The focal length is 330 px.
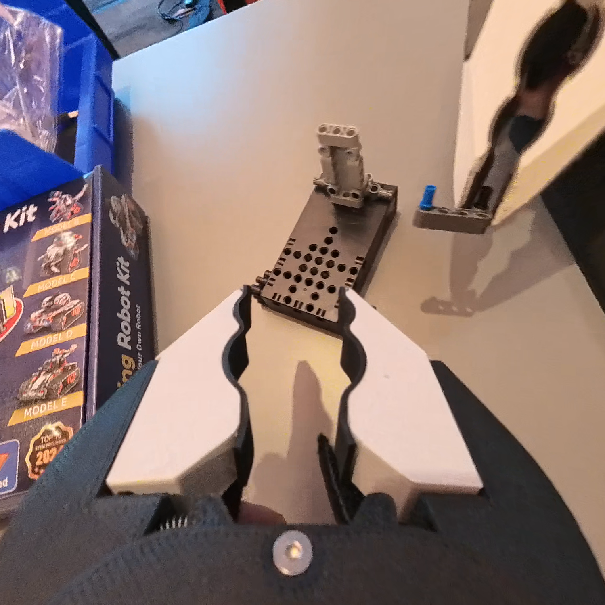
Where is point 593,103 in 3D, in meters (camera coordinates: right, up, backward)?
(0.105, 0.071, -0.126)

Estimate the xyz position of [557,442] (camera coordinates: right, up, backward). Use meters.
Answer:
(0.133, -0.074, -0.169)

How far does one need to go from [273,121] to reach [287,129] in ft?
0.07

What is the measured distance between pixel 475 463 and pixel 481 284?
174 mm

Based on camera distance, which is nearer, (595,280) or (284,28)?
(595,280)

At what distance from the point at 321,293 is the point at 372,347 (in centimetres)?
11.3

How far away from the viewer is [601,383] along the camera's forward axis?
6.92 inches

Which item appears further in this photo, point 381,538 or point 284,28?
point 284,28

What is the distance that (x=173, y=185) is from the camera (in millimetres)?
315

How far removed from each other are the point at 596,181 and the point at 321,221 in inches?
6.47

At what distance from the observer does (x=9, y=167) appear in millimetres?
243

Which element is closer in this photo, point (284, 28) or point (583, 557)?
point (583, 557)

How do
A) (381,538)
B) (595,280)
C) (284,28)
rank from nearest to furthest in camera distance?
1. (381,538)
2. (595,280)
3. (284,28)

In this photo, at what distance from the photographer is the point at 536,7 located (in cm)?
13.7

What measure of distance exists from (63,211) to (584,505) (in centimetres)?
36.7

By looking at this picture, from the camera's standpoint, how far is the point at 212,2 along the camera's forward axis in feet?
6.16

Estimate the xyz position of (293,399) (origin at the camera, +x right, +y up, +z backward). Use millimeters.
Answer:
(-6, -65, -208)

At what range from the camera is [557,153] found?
0.435 ft

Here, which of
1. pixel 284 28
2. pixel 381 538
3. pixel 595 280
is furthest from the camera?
pixel 284 28

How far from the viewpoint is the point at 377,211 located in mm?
222

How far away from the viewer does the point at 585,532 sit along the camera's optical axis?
0.15m

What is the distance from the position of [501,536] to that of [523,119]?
0.29 metres

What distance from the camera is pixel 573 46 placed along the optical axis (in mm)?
165
